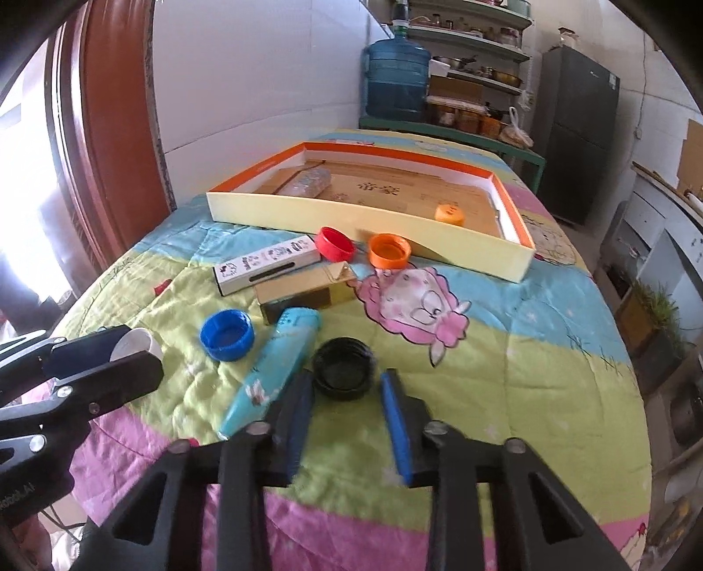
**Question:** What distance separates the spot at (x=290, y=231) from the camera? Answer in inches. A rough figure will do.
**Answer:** It's roughly 9 in from the lens.

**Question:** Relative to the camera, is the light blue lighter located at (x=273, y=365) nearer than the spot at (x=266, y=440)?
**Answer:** no

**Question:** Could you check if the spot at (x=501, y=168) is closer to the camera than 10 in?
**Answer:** no

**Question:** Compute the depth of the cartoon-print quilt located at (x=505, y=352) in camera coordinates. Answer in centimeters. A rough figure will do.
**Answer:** About 14 cm from the camera.

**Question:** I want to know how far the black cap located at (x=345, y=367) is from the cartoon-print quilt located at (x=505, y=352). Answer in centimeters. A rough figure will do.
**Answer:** ~10 cm

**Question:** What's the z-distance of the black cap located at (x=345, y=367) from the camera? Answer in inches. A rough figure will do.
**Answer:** It's roughly 5 in from the lens.

